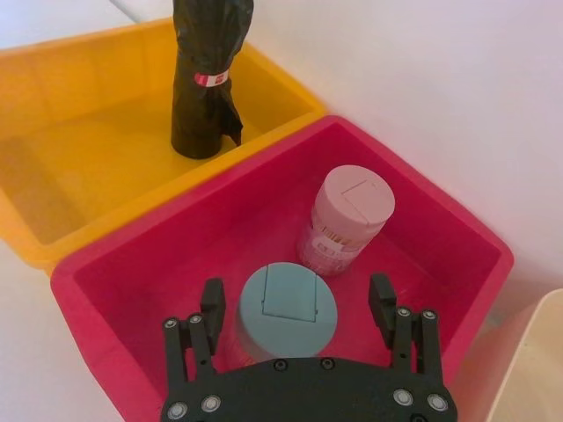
viewer distance to the blue-lidded jar (centimetres)	16.6
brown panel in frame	0
the surface at (498, 349) depth (centimetres)	21.3
estimated 3D distance, the surface at (386, 105) to the red bin at pixel (168, 265) (centimetres)	20.3
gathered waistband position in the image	Not in the image
Distance (the surface at (401, 359), the surface at (271, 254)) (centimetres)	15.4
pink-lidded jar (x, y)	(347, 221)
